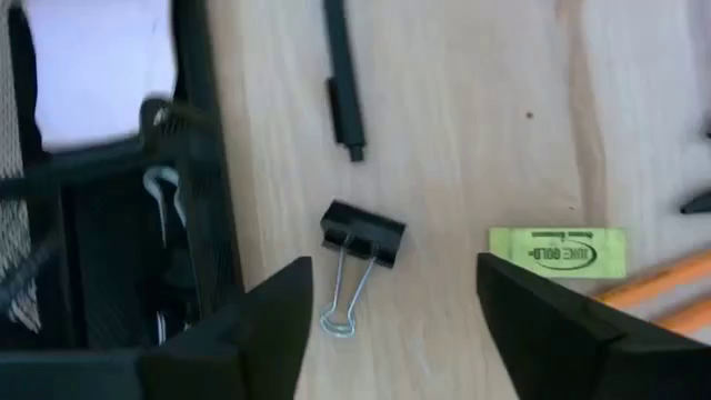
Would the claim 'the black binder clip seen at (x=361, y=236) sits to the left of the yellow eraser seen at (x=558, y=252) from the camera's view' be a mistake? no
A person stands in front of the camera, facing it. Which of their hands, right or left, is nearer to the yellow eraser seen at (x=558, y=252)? left
